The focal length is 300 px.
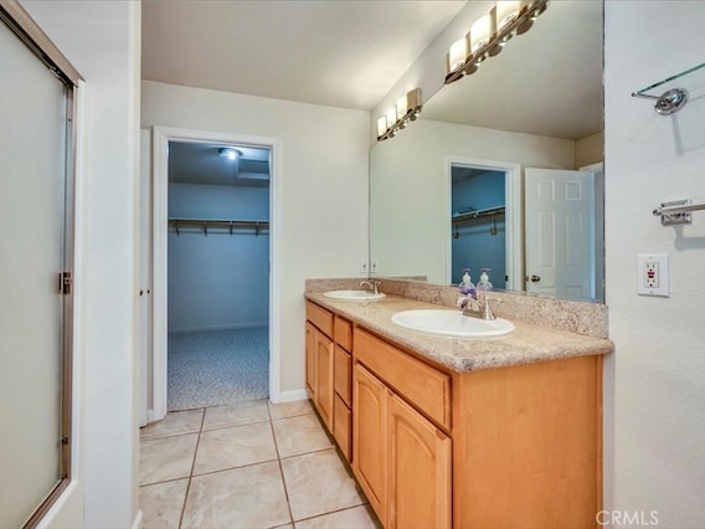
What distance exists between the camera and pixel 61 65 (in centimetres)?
96

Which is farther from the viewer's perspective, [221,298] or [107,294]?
[221,298]

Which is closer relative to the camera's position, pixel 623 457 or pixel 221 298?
pixel 623 457

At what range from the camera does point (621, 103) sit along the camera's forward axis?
961 millimetres

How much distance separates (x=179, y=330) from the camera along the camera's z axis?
4.41 metres

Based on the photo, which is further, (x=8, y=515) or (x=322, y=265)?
(x=322, y=265)

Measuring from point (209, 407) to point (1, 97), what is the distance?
2.10 metres

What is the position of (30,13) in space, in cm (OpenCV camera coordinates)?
(-117, -91, 102)

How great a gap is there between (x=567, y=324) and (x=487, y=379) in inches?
19.0

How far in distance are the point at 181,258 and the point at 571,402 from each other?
4776mm

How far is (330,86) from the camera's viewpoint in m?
2.20

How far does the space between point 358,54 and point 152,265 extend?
196 centimetres

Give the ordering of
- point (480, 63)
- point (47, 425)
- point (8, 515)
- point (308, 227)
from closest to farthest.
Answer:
point (8, 515) < point (47, 425) < point (480, 63) < point (308, 227)

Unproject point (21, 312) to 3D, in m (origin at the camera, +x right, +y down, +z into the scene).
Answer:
(-1.02, 0.15, 0.87)

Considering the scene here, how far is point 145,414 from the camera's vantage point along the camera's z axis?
196 centimetres

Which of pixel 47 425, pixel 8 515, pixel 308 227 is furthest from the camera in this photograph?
pixel 308 227

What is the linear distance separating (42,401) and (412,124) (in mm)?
2297

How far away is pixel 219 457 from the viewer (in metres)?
1.65

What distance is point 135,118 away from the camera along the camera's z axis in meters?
1.13

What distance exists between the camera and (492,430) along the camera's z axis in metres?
0.83

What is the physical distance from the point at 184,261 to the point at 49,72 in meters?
3.86

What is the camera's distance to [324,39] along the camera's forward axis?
1746 mm

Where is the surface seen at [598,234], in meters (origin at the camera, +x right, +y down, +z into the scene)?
(0.80, -0.10, 1.03)
